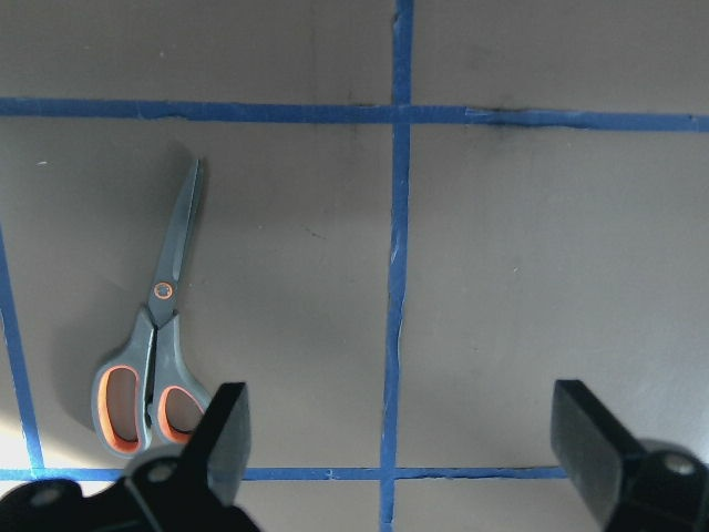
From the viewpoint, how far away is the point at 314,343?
12.97 inches

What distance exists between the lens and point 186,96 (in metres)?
0.287

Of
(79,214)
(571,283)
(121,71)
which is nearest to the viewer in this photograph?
(121,71)

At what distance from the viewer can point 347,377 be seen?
33.7 centimetres

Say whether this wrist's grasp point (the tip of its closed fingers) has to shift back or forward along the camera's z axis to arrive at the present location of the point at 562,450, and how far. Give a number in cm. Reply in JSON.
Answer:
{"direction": "back", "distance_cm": 2.3}

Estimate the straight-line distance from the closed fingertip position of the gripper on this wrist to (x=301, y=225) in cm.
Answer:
16.9

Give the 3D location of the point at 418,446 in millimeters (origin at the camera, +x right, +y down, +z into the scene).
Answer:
(37, 124, 353)

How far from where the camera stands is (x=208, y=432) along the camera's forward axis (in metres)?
0.117

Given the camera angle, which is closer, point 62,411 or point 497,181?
point 497,181

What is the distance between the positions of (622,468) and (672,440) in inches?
12.22

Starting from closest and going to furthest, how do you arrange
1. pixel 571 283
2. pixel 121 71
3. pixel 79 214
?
pixel 121 71
pixel 79 214
pixel 571 283

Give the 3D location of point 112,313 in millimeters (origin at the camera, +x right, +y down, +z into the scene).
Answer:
(-155, 30, 319)

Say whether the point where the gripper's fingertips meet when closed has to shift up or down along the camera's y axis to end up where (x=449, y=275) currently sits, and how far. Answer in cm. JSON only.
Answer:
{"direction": "up", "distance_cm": 3.2}

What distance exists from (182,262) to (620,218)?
0.871 feet

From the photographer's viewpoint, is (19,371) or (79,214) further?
(19,371)

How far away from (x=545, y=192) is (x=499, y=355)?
10.8 centimetres

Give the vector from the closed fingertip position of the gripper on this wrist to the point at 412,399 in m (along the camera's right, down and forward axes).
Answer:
(0.021, 0.051, 0.184)

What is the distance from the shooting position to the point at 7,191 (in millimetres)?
297

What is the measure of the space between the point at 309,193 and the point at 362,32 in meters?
0.093

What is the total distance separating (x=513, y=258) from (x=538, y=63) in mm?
113

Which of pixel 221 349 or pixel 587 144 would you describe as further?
pixel 221 349

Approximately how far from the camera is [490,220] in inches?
12.27

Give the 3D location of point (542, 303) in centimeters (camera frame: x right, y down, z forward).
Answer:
(11.3, 2.4, 32.7)

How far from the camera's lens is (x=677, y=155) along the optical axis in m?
0.305

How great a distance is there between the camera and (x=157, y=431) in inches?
13.03

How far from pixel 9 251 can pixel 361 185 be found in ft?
0.699

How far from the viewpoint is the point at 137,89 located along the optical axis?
0.934 feet
